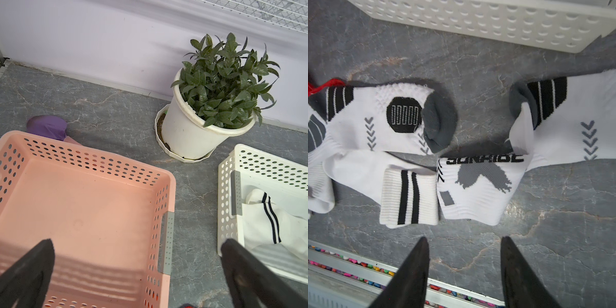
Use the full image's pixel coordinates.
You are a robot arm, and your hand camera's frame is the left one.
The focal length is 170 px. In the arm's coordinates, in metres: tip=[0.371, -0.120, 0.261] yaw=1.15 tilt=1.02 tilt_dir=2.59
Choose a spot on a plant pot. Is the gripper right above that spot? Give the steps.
Plant pot: pixel (186, 133)
Where the gripper would land: (105, 257)
Gap right in the picture ~ 0.138 m
Gap up in the picture ~ 0.199 m
Picture right, in the arm's axes = (cos(yaw), sin(yaw)) = (cos(1.15), sin(1.15)) = (0.408, 0.913)
Picture up, in the arm's axes = (-sin(yaw), cos(yaw)) = (-0.913, 0.408)
Move = gap right * picture right + gap up * picture up = 0.138 * (0.408, 0.913) + 0.199 * (-0.913, 0.408) = (-0.125, 0.207) m
Goal = tip + move = (0.371, -0.120) + (-0.125, 0.207) = (0.246, 0.087) m
Distance to move = sqrt((-0.125)**2 + 0.207**2) = 0.242 m
Lined up (within 0.02 m)? 0.242 >= 0.02, so no
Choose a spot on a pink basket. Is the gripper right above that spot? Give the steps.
Pink basket: pixel (72, 213)
Where the gripper would land: (105, 257)
Gap right in the picture ~ -0.068 m
Gap up in the picture ~ 0.066 m
Picture right, in the arm's axes = (cos(yaw), sin(yaw)) = (cos(1.15), sin(1.15)) = (0.408, 0.913)
Picture up, in the arm's axes = (-sin(yaw), cos(yaw)) = (-0.913, 0.408)
Move = gap right * picture right + gap up * picture up = -0.068 * (0.408, 0.913) + 0.066 * (-0.913, 0.408) = (-0.088, -0.035) m
Goal = tip + move = (0.371, -0.120) + (-0.088, -0.035) = (0.283, -0.155) m
Distance to move = sqrt((-0.088)**2 + (-0.035)**2) = 0.095 m
Lined up (within 0.02 m)? 0.095 >= 0.02, so no
